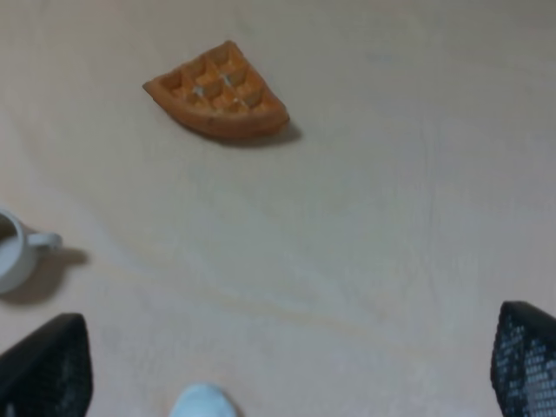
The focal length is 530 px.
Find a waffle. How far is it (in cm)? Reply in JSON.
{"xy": [215, 93], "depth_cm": 41.3}
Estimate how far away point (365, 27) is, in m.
0.486
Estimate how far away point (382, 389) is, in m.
0.388
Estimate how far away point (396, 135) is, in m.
0.455
